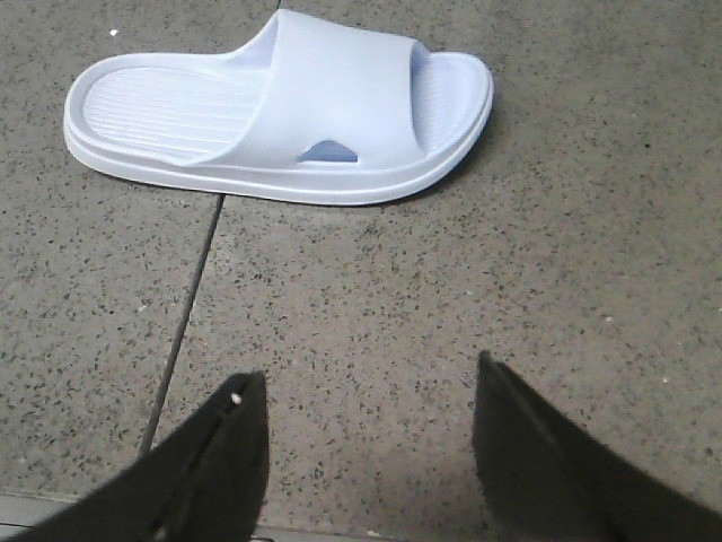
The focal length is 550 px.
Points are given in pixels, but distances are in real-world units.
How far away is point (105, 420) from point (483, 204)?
0.695ft

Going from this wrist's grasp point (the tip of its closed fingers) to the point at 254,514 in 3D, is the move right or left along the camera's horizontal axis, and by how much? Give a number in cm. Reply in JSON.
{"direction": "left", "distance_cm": 2.2}

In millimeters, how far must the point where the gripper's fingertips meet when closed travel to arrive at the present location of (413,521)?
126

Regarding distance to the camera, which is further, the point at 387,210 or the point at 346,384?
the point at 387,210

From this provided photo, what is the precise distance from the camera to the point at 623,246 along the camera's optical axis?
0.934 feet

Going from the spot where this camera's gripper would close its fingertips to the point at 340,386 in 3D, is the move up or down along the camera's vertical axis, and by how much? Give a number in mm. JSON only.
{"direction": "down", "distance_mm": 26}

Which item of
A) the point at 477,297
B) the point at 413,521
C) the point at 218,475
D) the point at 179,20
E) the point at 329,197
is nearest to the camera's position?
the point at 218,475

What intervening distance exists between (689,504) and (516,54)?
0.350 meters

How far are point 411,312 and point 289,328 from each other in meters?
0.059

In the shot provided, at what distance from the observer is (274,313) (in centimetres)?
26.9

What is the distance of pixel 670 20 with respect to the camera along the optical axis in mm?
384

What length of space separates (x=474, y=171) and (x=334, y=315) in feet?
0.391

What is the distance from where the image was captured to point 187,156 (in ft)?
0.972

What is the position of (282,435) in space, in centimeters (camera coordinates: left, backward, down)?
(3.2, -23.7, 7.6)

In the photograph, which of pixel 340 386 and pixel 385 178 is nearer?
pixel 340 386

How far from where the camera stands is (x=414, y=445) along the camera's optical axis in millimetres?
234

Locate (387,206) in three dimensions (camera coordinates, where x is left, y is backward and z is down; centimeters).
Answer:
(-1.6, -30.4, -2.8)

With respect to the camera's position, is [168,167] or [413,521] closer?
[413,521]

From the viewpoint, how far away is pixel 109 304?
0.274 meters

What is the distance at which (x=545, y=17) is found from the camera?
1.276ft

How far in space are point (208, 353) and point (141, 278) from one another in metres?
0.057

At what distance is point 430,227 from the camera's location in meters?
0.295

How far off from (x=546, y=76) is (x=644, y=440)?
22.8 cm

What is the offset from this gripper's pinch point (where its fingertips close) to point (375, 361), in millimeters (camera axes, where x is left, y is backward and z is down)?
(-5, -138, 16)

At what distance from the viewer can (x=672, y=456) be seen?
0.751ft

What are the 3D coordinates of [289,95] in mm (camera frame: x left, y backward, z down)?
(34, -277, -81)

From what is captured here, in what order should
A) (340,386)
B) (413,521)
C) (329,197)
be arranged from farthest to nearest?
(329,197), (340,386), (413,521)
